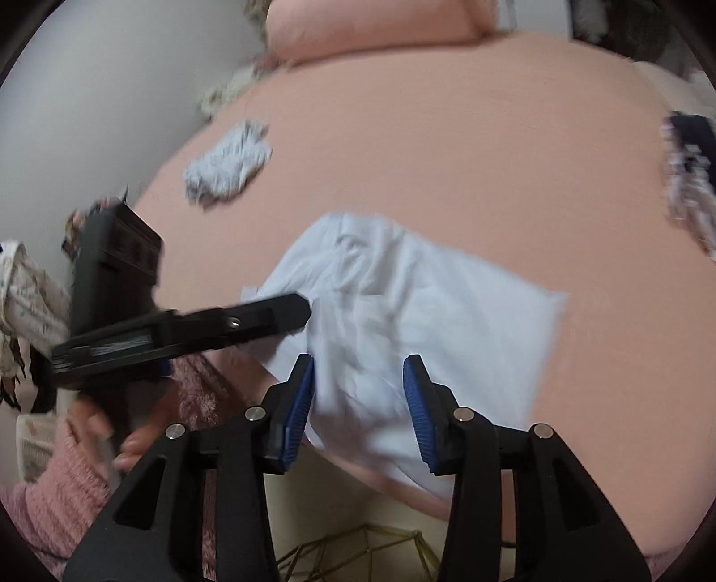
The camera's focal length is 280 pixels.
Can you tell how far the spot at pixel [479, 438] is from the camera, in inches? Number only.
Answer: 2.5
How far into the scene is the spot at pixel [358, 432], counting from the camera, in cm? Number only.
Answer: 13.9
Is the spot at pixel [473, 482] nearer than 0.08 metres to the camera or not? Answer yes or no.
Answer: yes
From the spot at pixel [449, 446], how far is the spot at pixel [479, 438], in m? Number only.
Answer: 0.009
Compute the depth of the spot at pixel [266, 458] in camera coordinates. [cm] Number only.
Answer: 6.1
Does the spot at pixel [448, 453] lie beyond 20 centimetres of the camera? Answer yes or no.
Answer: no
